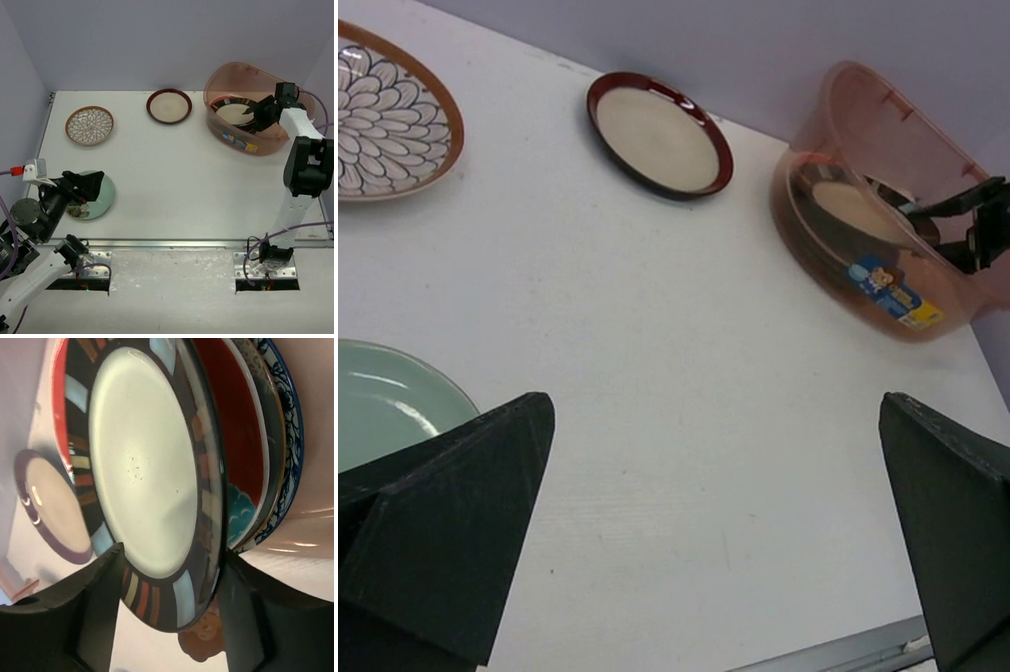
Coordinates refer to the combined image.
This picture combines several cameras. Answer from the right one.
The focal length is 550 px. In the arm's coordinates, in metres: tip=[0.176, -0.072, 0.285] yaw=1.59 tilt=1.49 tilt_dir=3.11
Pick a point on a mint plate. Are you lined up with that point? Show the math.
Mint plate: pixel (355, 407)
Where the gripper would land if lowered vertically: (493, 581)
Offset right in the picture ≈ -0.113 m
Offset up in the picture ≈ 0.098 m
Picture right, in the arm's axes = (cos(yaw), sin(yaw)) = (cos(1.59), sin(1.59)) = (-0.019, 1.000)
Picture up, in the arm's axes = (-sin(yaw), cos(yaw)) = (-1.000, -0.019)
Move = offset right × picture right + offset up × picture up = -0.113 × (-0.019, 1.000) + 0.098 × (-1.000, -0.019) = (-0.096, -0.115) m
Goal = tip + move = (0.176, -0.072) + (-0.096, -0.115) = (0.080, -0.187) m
Length of the move = √((-0.096)² + (-0.115)²) = 0.150 m
Lined up (within 0.02 m)? 0.150 ≥ 0.02, so no
